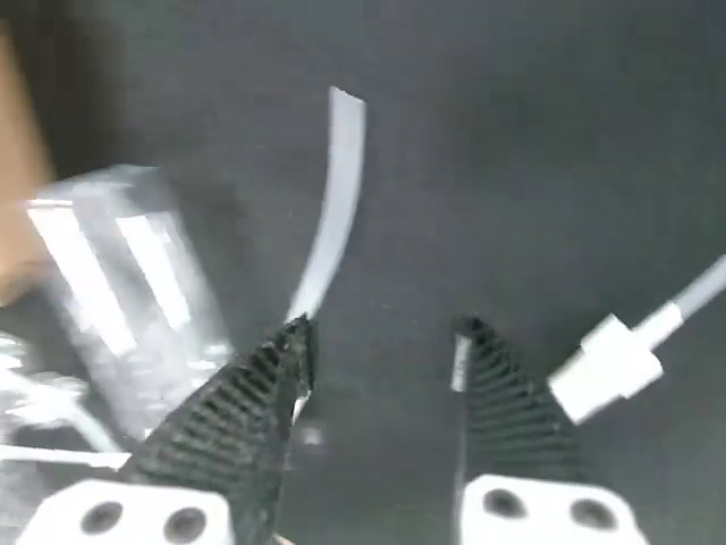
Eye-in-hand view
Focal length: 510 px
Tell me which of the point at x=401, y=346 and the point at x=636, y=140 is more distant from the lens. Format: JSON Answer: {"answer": "point at x=401, y=346"}
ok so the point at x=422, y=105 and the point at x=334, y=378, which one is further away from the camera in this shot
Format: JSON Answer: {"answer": "point at x=334, y=378"}
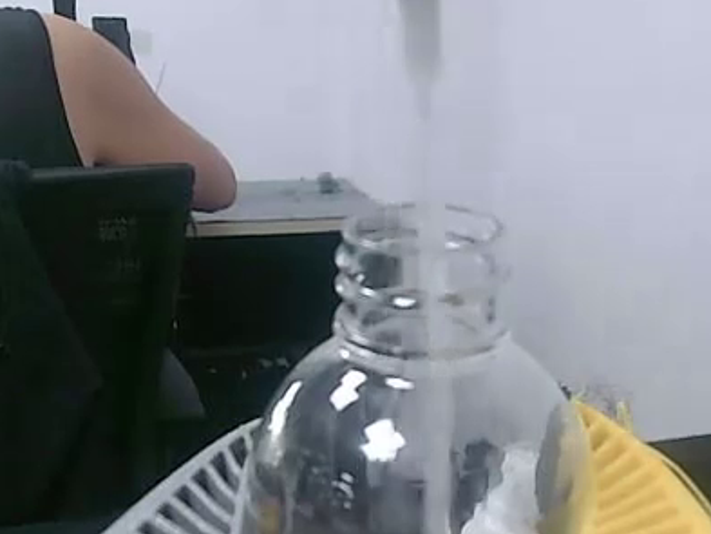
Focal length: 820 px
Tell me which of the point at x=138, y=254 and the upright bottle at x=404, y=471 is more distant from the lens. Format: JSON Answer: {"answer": "point at x=138, y=254"}
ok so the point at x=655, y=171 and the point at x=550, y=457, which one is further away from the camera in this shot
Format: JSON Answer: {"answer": "point at x=655, y=171"}
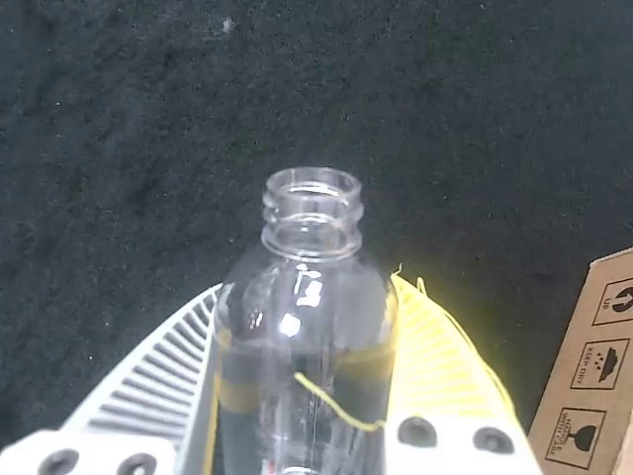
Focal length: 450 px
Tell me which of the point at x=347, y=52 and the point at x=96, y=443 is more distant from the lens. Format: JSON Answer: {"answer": "point at x=347, y=52"}
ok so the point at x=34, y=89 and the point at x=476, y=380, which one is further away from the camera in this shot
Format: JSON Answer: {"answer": "point at x=34, y=89"}
